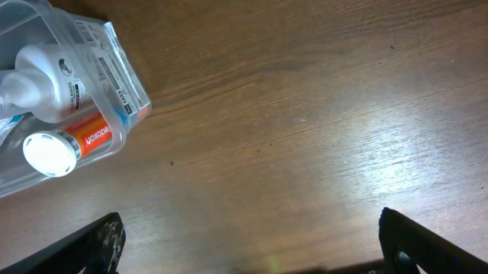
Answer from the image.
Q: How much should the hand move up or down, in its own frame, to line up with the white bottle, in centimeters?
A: 2.6 centimeters up
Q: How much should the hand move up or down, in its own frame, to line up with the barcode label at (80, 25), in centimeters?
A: 7.0 centimeters up
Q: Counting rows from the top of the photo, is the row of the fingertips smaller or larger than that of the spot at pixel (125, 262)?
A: smaller
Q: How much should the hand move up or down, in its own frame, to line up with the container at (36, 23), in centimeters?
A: 7.2 centimeters up
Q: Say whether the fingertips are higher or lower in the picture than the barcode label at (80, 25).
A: lower
